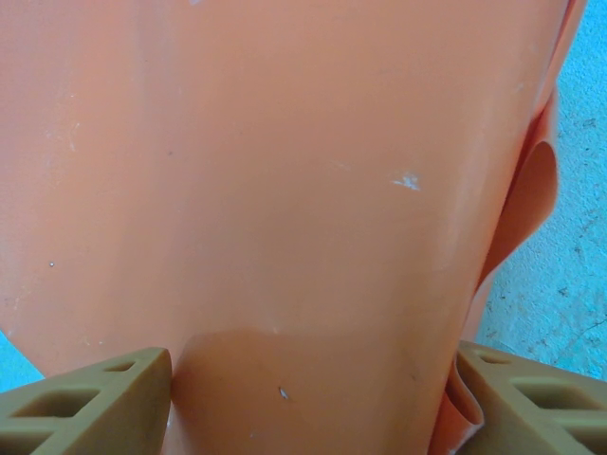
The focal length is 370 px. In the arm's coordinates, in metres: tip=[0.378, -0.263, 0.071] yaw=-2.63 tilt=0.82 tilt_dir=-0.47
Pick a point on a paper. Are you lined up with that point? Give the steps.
Paper: at (285, 171)
Spot straight below the gripper: (302, 359)
Error right in the picture ≈ 0.006 m (as if seen from straight overhead; perspective puts the point's pixel left of the landing spot)
Error up in the picture ≈ 0.044 m
Picture right, in the arm's axes = (cos(yaw), sin(yaw)) = (cos(-2.63), sin(-2.63)) = (-0.872, -0.490)
Picture up, in the arm's axes = (-sin(yaw), cos(yaw)) = (0.490, -0.872)
Move = error right × picture right + error up × picture up = 0.006 × (-0.872, -0.490) + 0.044 × (0.490, -0.872) = (0.016, -0.041) m
Target = tip + move = (0.378, -0.263) + (0.016, -0.041) = (0.394, -0.304) m
Length of the move = √(0.016² + (-0.041)²) = 0.044 m
Lined up (within 0.02 m)? 0.044 ≥ 0.02, so no
